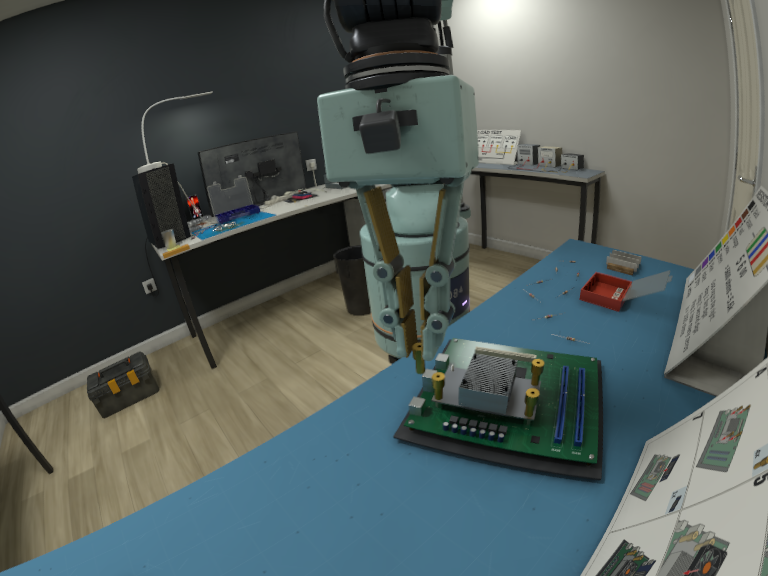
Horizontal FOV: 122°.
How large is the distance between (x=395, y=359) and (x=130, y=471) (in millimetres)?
1352

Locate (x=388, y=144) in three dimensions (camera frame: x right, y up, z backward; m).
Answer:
(0.003, 0.093, -0.221)

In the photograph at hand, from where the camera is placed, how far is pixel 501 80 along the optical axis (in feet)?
8.02

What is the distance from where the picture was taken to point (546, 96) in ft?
7.33

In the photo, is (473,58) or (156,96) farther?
(473,58)

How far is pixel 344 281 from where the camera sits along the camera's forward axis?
2.25 meters

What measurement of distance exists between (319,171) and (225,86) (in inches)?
39.70

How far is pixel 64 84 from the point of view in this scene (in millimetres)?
1300

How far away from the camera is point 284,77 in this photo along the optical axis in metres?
2.29

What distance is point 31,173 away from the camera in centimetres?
132.6

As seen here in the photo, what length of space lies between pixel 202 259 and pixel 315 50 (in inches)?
71.50

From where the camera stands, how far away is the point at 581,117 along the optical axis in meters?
2.11

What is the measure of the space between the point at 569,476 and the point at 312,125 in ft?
9.15

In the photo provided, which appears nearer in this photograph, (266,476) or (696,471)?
(696,471)

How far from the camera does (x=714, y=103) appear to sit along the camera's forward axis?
1.34 m

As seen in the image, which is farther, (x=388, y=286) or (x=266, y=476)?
(x=266, y=476)

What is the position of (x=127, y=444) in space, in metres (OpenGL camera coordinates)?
(-1.285, -0.784, -1.369)

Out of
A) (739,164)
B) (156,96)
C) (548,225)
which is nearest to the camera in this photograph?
(739,164)

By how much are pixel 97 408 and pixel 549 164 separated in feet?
10.88

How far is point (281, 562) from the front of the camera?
0.895 feet

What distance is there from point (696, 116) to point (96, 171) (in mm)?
3740

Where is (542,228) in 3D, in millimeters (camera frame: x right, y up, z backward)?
(1294, 486, -2725)

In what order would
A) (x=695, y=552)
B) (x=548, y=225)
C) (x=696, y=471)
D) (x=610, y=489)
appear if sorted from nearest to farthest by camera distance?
(x=695, y=552) → (x=696, y=471) → (x=610, y=489) → (x=548, y=225)
